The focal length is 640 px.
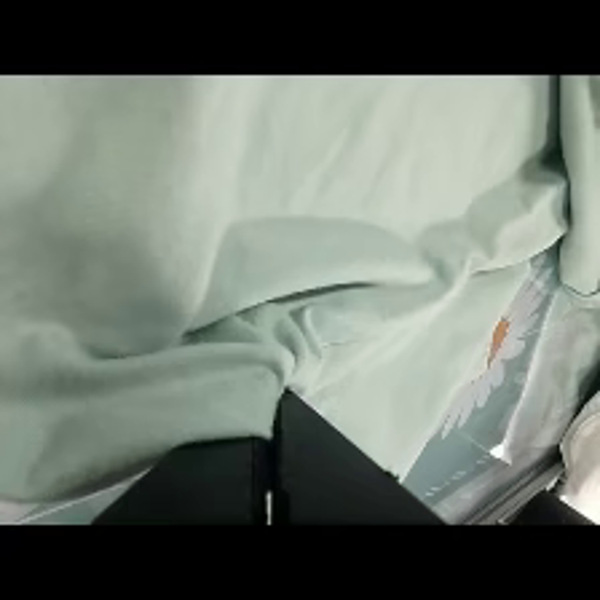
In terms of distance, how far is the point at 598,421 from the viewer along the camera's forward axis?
1.870 feet

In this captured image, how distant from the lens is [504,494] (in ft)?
1.781

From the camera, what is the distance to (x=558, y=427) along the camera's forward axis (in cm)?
56.6

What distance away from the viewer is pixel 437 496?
0.421 meters

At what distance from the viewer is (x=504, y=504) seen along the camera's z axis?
543 millimetres

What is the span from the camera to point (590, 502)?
592 millimetres
